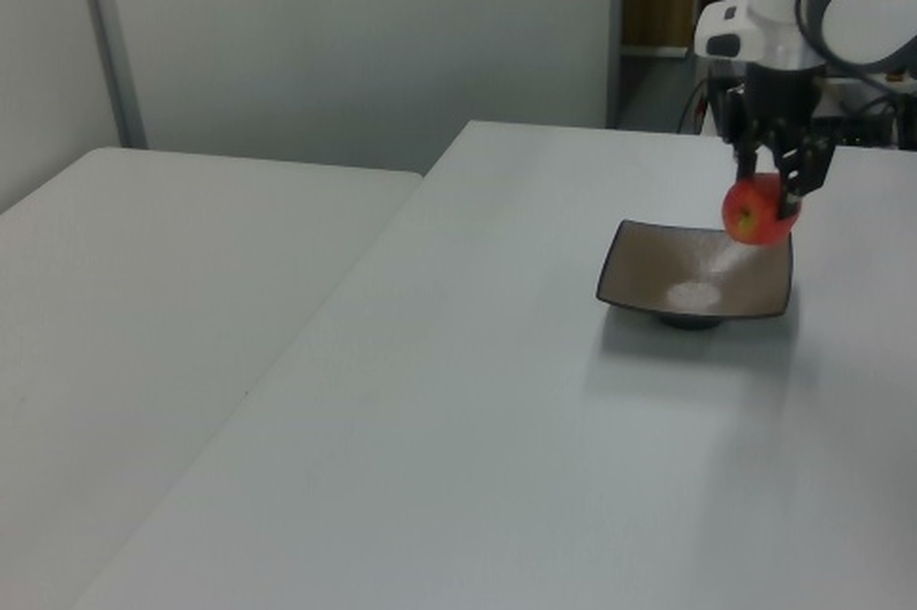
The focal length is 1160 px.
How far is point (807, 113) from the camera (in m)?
1.13
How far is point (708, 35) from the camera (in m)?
1.10
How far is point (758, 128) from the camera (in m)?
1.18
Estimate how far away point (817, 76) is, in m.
1.11
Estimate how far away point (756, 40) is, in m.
1.08
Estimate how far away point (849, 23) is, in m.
0.93
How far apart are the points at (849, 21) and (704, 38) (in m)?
0.19
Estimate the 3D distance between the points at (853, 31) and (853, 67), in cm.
4.0
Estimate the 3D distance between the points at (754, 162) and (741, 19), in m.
0.20
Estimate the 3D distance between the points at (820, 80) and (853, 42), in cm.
17.5
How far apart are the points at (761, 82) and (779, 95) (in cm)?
2.1
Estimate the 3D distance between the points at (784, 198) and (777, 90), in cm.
12.8
